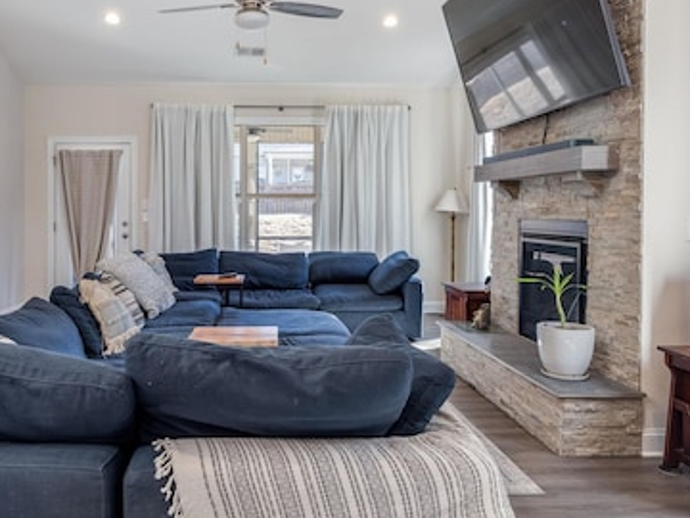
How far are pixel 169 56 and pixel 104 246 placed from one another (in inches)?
90.8

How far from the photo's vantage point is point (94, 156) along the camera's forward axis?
21.5 ft

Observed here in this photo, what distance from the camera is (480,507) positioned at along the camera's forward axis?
1.32 meters

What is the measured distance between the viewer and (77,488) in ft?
3.79

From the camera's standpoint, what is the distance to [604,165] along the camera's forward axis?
320 centimetres

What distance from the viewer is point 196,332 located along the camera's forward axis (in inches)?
133

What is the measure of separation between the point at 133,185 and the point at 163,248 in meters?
0.85

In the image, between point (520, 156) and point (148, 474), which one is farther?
point (520, 156)

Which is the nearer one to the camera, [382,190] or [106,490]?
[106,490]

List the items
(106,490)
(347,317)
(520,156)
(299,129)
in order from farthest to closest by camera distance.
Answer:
(299,129), (347,317), (520,156), (106,490)

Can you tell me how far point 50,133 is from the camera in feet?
21.4

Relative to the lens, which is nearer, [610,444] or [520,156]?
[610,444]

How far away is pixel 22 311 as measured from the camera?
2683mm

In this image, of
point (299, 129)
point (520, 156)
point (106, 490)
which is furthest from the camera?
point (299, 129)

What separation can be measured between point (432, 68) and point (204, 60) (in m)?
2.54

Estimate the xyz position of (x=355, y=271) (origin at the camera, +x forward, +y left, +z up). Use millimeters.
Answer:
(6087, -74, -121)

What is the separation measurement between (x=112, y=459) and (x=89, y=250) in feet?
19.5

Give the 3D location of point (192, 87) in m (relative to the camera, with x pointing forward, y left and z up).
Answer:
(6.70, 1.82, 2.03)

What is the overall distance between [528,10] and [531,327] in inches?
79.2

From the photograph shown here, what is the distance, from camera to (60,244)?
21.8ft

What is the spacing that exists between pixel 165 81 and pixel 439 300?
13.6ft

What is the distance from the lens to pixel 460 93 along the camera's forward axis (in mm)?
7047

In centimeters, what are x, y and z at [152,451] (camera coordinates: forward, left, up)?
(128, 44, -43)
